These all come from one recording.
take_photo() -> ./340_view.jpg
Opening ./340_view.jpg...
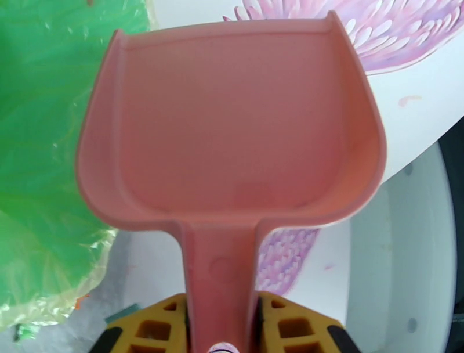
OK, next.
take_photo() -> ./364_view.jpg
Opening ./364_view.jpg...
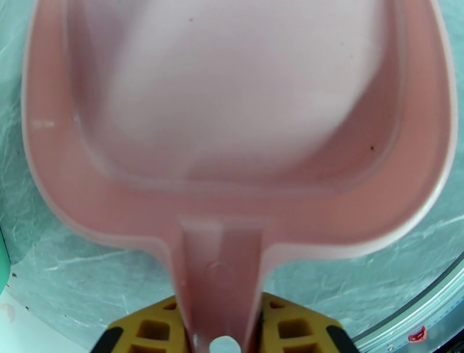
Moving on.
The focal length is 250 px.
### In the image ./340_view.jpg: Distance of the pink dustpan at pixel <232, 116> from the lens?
Roughly 11.9 cm.

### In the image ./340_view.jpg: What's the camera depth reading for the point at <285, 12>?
Around 29.9 cm.

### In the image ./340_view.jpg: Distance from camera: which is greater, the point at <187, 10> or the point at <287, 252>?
the point at <287, 252>

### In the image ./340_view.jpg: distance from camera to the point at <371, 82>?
The depth is 38.8 cm.

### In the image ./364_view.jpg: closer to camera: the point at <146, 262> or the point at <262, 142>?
The point at <262, 142>, I think.

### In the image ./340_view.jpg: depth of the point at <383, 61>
Roughly 33.5 cm from the viewpoint.

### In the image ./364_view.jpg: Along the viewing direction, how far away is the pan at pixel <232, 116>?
Around 7.9 cm.

